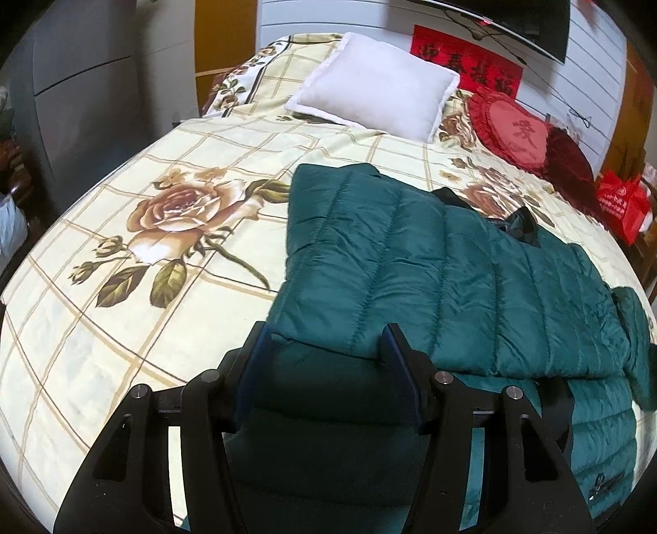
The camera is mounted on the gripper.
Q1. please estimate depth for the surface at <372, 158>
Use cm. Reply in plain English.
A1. The distance from the camera to the surface at <372, 158> is 42.3 cm.

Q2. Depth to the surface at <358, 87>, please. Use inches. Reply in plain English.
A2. The estimated depth of the surface at <358, 87> from the camera is 21.1 in.

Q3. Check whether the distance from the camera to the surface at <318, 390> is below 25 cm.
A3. yes

